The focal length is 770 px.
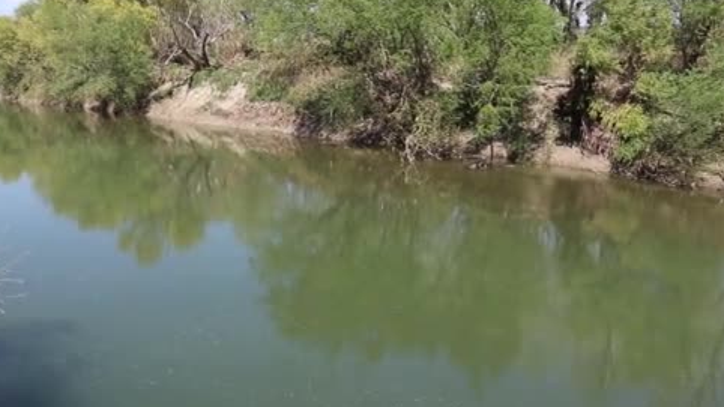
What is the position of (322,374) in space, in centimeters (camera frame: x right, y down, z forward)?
(-62, 267, 1192)

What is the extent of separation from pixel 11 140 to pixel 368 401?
34881 mm

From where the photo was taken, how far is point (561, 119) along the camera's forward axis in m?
31.8

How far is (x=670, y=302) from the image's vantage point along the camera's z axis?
1619cm

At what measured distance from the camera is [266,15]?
114ft

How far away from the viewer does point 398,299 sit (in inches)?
619

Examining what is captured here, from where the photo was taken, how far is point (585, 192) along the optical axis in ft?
86.8

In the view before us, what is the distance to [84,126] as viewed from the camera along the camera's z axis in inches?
1769

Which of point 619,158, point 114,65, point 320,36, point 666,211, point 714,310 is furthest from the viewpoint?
point 114,65

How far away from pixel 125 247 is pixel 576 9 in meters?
25.3

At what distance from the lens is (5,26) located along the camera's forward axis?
60.6m

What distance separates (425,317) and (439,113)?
1746cm

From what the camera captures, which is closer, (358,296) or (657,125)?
(358,296)

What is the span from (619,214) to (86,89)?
35962mm

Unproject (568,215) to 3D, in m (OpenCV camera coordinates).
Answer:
(6.22, 0.37, 23.40)

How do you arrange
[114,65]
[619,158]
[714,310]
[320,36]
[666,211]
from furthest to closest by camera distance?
[114,65] → [320,36] → [619,158] → [666,211] → [714,310]

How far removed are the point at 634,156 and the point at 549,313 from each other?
1470 cm

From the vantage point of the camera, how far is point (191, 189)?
26861 millimetres

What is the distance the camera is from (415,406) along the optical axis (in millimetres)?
11012

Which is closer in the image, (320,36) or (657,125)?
(657,125)

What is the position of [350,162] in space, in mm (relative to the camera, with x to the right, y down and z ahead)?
(-475, -1688, 31985)

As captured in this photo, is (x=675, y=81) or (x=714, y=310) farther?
(x=675, y=81)

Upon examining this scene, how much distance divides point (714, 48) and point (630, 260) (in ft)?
38.3
